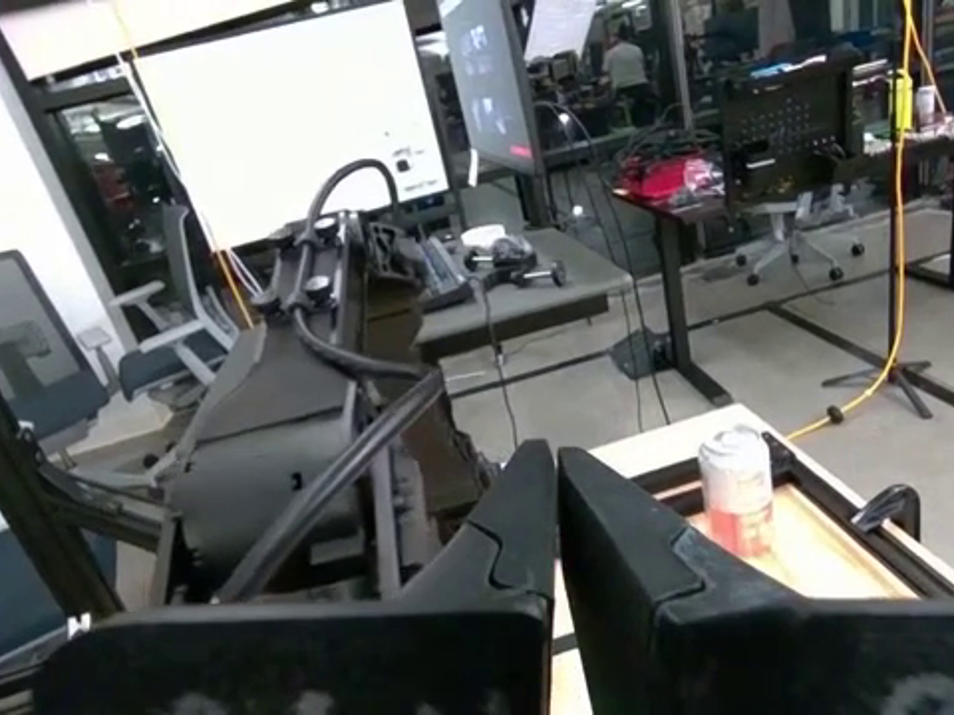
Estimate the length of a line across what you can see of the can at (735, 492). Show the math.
Real span ≈ 6.3 cm
Edges: (705, 496), (772, 489)
Apparent span = √((772 - 705)² + (496 - 489)²) = 67 px
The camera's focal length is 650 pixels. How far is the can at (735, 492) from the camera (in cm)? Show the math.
Distance = focal length · real span / apparent span = 650 · 6.3 / 67 = 61.1 cm
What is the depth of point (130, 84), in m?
2.92
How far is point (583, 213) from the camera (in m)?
3.60
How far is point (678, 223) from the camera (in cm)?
237.7
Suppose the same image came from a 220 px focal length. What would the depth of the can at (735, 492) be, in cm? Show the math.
Distance = focal length · real span / apparent span = 220 · 6.3 / 67 = 20.7 cm
